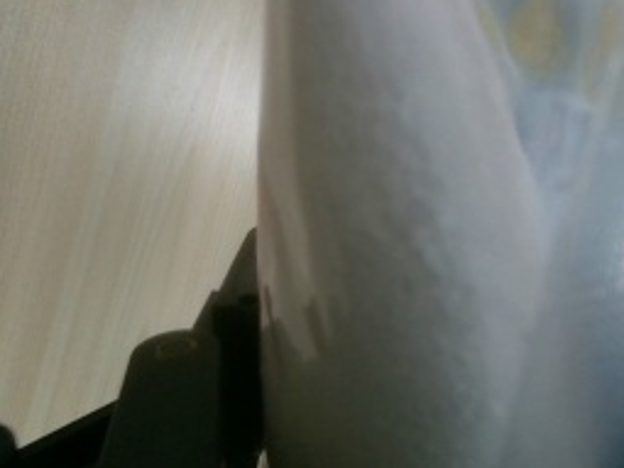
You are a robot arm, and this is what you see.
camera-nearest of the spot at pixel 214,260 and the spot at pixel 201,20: spot at pixel 201,20
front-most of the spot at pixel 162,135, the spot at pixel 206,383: spot at pixel 206,383
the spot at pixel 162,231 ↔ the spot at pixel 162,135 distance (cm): 4.9
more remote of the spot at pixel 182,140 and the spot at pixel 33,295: spot at pixel 182,140
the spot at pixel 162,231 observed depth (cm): 26.6
